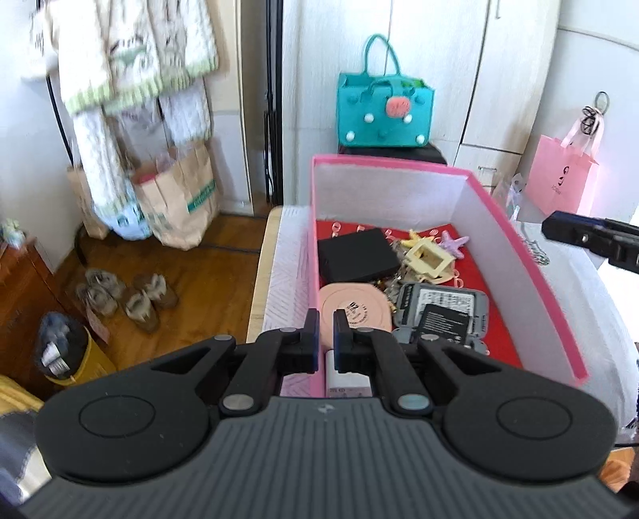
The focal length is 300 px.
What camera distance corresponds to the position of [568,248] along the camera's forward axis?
0.426 meters

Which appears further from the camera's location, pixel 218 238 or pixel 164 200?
pixel 218 238

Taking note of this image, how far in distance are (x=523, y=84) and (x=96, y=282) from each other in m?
1.970

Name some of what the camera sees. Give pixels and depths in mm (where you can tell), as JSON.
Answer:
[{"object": "purple starfish", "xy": [453, 246], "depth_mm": 346}, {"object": "pink box", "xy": [519, 256], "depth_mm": 252}, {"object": "yellow bin", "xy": [68, 355]}, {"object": "black case", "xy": [358, 260], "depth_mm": 330}, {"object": "pink gift bag", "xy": [559, 180], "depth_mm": 793}, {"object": "peach disc", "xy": [354, 311]}]

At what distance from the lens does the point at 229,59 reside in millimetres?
922

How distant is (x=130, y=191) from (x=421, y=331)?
1.075 metres

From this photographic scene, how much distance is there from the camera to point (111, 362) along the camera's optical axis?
77.4 centimetres

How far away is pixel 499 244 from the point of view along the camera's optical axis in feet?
0.941

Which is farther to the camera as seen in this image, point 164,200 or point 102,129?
point 164,200

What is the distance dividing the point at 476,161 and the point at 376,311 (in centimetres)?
115.0

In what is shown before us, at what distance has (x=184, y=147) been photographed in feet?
3.208

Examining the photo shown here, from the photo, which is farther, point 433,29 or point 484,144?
point 484,144

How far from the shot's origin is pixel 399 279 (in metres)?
0.334

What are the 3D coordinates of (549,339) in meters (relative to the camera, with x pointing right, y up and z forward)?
(0.197, -0.081, 0.195)

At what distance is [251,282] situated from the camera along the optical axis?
3.868 feet

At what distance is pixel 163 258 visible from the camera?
4.062ft

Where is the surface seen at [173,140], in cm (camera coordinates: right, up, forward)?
(-59.5, 42.5, 102.2)

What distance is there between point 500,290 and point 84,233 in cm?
160.8
